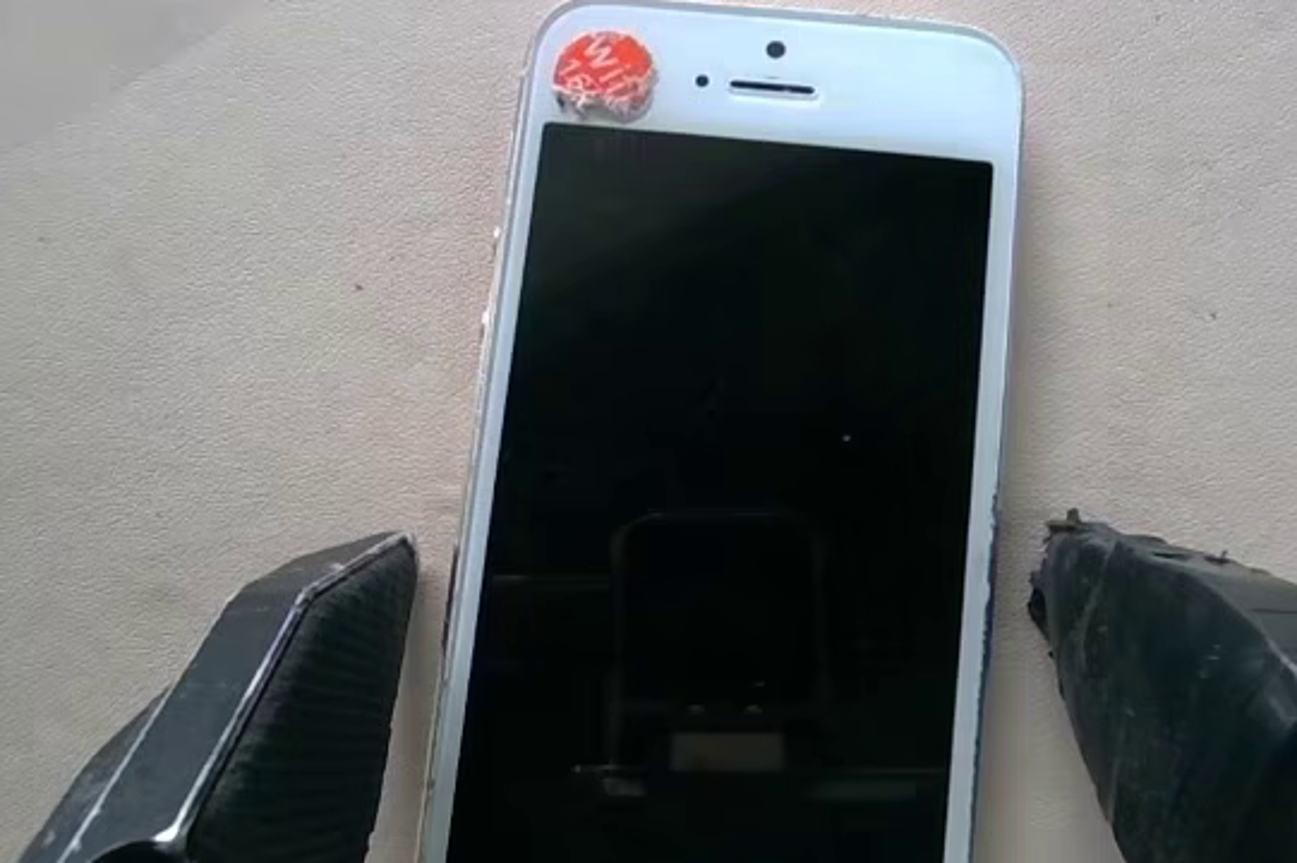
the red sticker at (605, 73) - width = 1 cm
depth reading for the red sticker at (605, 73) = 10 cm
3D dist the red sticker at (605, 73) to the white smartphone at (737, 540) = 5 cm
